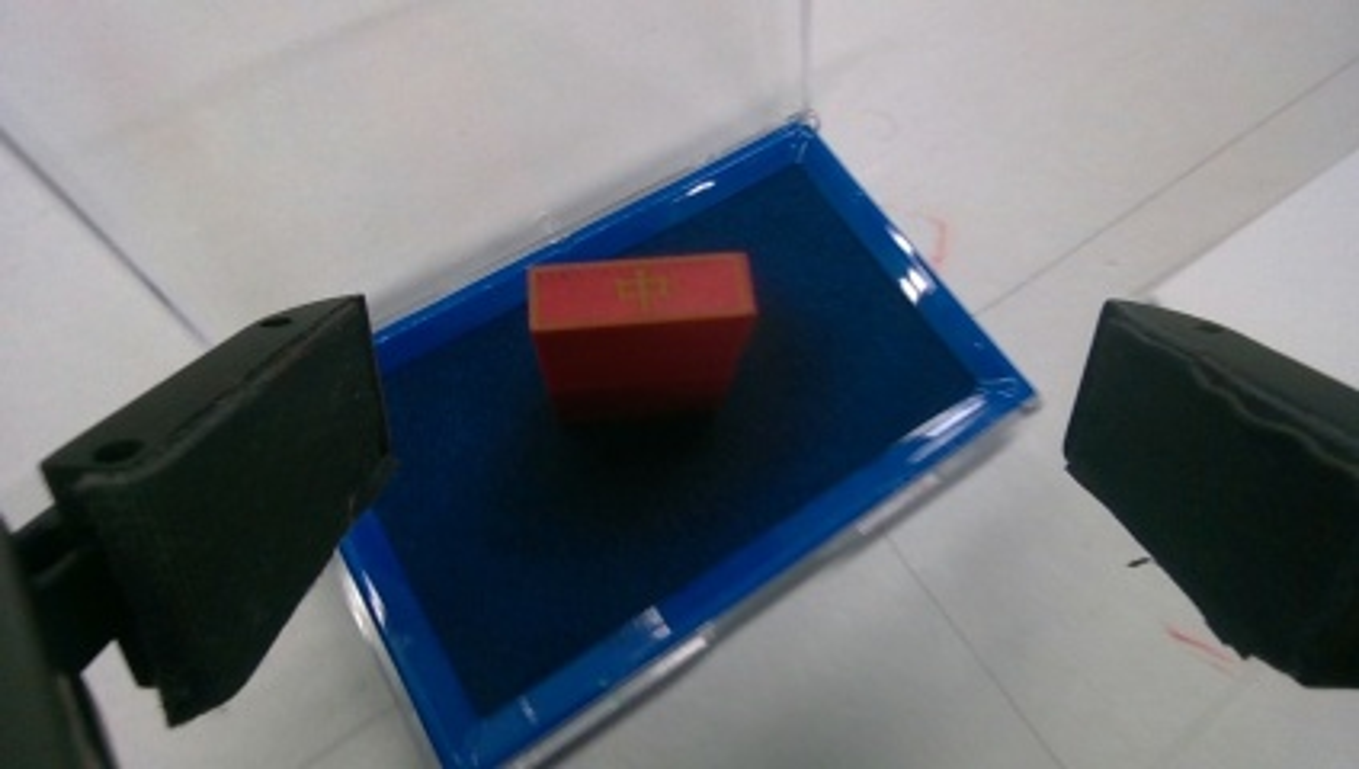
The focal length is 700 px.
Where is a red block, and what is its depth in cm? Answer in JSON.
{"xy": [642, 338], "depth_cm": 10.5}
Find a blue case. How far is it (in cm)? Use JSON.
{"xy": [466, 709], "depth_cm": 11.7}
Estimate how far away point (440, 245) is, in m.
0.166
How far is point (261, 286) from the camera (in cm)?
15.9
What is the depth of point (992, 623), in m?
0.142
